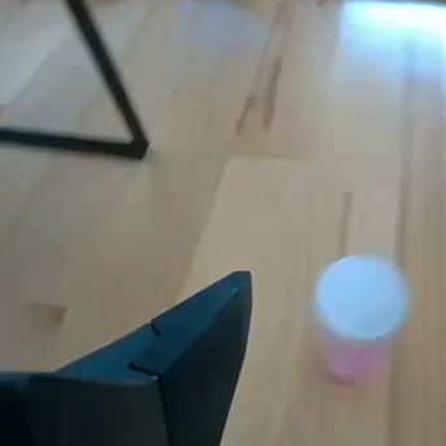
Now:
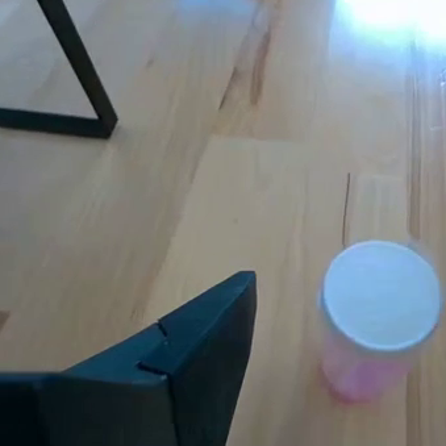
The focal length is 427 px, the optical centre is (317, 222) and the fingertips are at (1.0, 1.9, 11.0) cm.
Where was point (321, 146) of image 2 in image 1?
[325, 165]
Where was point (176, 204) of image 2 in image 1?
[201, 218]
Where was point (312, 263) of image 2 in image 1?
[314, 266]
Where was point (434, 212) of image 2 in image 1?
[421, 222]
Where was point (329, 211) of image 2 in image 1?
[330, 221]
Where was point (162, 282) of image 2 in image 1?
[190, 285]
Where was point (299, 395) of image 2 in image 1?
[300, 379]
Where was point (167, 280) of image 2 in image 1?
[194, 284]
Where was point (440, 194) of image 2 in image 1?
[426, 206]
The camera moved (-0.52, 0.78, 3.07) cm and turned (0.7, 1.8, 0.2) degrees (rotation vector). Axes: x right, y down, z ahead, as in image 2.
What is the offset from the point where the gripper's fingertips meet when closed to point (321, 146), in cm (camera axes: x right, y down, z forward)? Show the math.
Same point in image 1: (325, 165)
Lens distortion: small
Without the rotation = (325, 165) rotated by (-0.7, -1.8, -0.2) degrees = (311, 170)
Shift in y = 170 - 146 = 24 px
Pixels from centre = 170 - 222 = -52 px
Depth = (focal length · move down - pixels from centre · move ahead) / shift = (427 · 0.78 - (-52) · 3.07) / 24 = (333.06 - (-159.64)) / 24 = 492.7 / 24 = 20.5 cm
Right of the camera = (x - centre x) · depth / focal length = (321 - 317) · 20.5 / 427 = 0.2 cm
Down from the camera = (y - centre y) · depth / focal length = (146 - 222) · 20.5 / 427 = -3.6 cm
Offset = (right, down, depth) - fingertips = (0.2, -3.6, 20.5) - (1.0, 1.9, 11.0) = (-0.8, -5.5, 9.5) cm
Between the fingers? no
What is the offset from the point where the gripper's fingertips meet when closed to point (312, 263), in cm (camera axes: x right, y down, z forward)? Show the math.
Same point in image 1: (314, 266)
Lens distortion: small
Without the rotation = (314, 266) rotated by (-0.7, -1.8, -0.2) degrees = (301, 271)
Shift in x = 301 - 312 = -11 px
Pixels from centre = 301 - 317 = -16 px
Depth = (focal length · move right - pixels from centre · move ahead) / shift = (427 · (-0.52) - (-16) · 3.07) / (-11) = (-222.04 - (-49.12)) / (-11) = -172.92 / (-11) = 15.7 cm
Right of the camera = (x - centre x) · depth / focal length = (312 - 317) · 15.7 / 427 = -0.2 cm
Down from the camera = (y - centre y) · depth / focal length = (263 - 222) · 15.7 / 427 = 1.5 cm
Offset = (right, down, depth) - fingertips = (-0.2, 1.5, 15.7) - (1.0, 1.9, 11.0) = (-1.2, -0.4, 4.7) cm
Between the fingers? no
